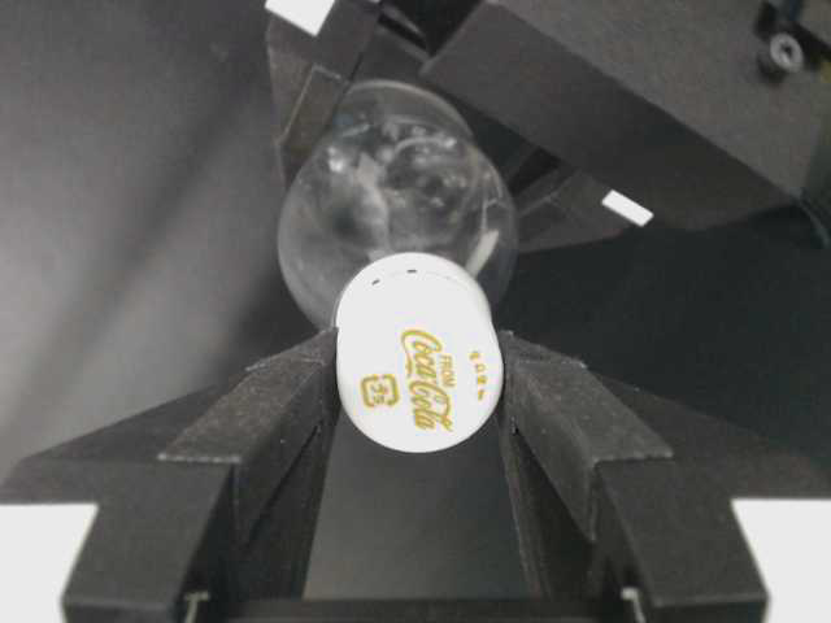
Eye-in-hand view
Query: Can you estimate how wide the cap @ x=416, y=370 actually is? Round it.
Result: 3 cm
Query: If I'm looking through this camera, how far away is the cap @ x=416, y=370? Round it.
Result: 14 cm
